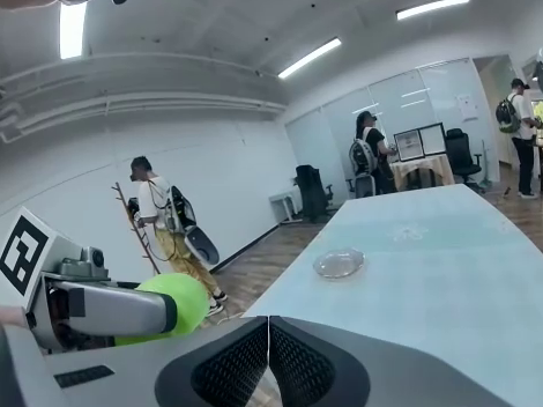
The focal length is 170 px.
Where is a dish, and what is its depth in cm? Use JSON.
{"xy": [339, 264], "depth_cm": 52.5}
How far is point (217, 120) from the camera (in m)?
2.968
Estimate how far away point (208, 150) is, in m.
2.840
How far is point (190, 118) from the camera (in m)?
2.580
